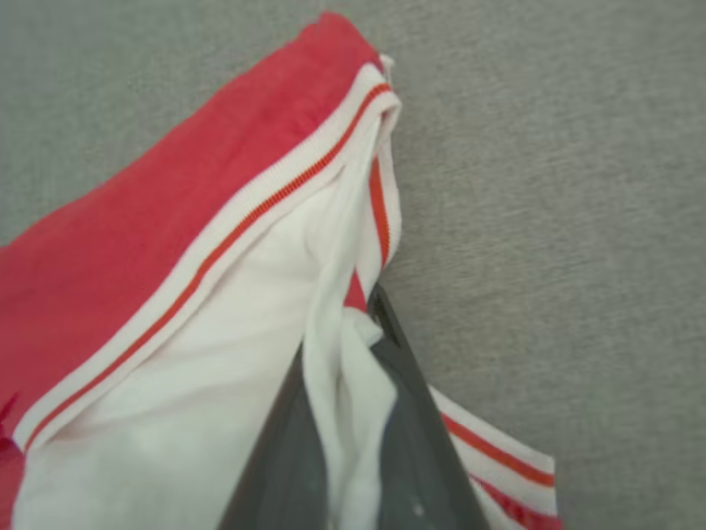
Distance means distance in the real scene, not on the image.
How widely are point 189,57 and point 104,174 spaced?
0.189 ft

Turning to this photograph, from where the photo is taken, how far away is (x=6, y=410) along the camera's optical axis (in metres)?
0.123

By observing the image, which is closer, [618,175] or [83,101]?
[618,175]

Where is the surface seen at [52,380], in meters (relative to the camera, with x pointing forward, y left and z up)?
(0.123, 0.106, -0.041)

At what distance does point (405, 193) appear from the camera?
0.121 m

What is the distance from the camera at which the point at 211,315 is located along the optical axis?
119 mm

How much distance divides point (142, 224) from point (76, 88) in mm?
77

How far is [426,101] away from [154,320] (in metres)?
0.119

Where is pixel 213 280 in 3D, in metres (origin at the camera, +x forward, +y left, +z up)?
(0.119, 0.046, -0.005)

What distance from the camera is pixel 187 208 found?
126mm

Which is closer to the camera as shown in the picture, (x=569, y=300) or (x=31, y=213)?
(x=569, y=300)

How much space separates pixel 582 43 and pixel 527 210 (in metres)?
0.063

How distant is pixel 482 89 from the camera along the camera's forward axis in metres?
0.124

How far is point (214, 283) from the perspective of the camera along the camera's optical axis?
0.119 meters

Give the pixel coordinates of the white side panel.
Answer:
(200,383)

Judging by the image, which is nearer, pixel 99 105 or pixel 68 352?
pixel 68 352

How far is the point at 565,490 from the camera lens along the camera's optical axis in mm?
104

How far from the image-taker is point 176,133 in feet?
0.434
